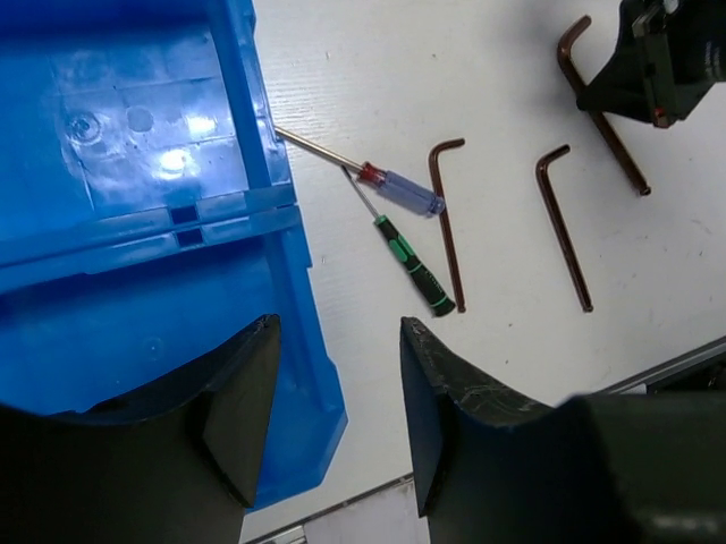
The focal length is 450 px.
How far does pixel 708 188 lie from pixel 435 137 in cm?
33.8

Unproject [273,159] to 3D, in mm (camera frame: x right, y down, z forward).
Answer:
(-49, -72, 272)

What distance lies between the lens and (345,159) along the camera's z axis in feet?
1.11

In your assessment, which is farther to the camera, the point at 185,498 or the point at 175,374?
the point at 175,374

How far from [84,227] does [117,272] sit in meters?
0.11

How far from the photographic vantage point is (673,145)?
45.4 centimetres

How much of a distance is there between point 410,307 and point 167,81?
0.808ft

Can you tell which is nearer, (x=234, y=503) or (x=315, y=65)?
(x=234, y=503)

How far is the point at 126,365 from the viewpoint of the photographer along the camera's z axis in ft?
1.01

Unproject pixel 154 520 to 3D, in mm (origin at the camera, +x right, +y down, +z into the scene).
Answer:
(-30, 36, 66)

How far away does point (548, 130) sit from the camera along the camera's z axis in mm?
402

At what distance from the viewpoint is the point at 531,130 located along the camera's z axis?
396 mm

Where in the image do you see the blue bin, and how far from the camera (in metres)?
(137,261), 0.203 metres

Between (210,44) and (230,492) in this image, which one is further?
(210,44)

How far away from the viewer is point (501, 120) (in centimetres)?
38.5

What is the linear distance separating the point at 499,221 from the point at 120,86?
31.0 centimetres

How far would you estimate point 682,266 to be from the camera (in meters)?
0.48

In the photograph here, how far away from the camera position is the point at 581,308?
436 millimetres
